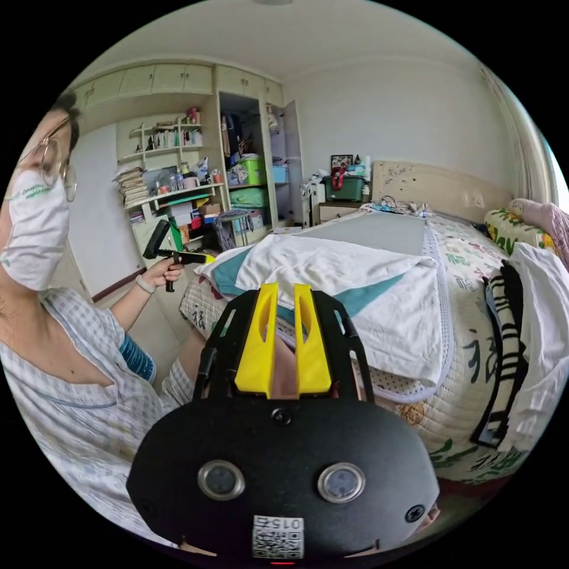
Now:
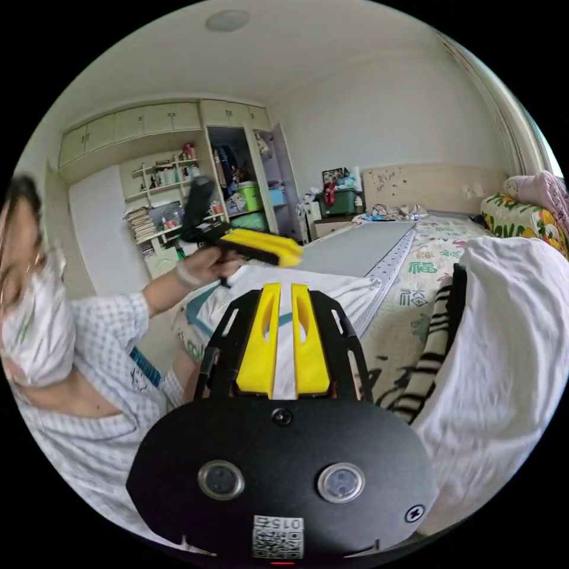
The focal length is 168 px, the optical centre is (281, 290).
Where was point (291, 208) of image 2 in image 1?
[293, 188]
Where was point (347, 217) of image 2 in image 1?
[353, 204]
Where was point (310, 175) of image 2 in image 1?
[316, 157]
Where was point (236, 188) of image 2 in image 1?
[239, 159]
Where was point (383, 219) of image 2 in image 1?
[391, 210]
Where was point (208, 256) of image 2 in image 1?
moved
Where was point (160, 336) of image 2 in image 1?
[147, 313]
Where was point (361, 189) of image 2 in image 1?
[369, 179]
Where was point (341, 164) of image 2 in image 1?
[352, 151]
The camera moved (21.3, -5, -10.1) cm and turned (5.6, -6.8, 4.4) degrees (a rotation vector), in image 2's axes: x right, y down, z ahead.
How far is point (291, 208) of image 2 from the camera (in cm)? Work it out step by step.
Same point in image 1: (293, 188)
Lens distortion: too large to triangulate
Depth ≈ 291.9 cm
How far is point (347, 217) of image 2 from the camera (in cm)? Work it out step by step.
Same point in image 1: (353, 204)
Lens distortion: too large to triangulate
Depth ≈ 195.3 cm
